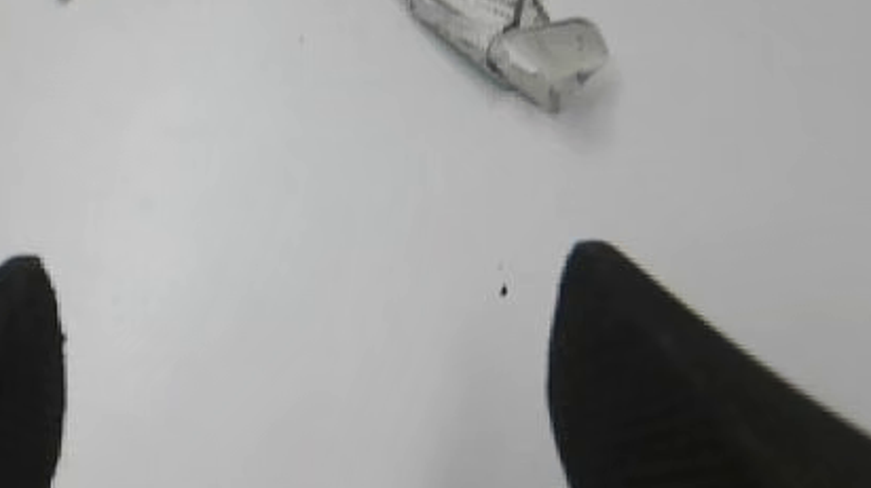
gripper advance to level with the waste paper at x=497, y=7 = 21 centimetres.
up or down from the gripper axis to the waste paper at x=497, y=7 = Down.
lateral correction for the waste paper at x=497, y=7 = Right.
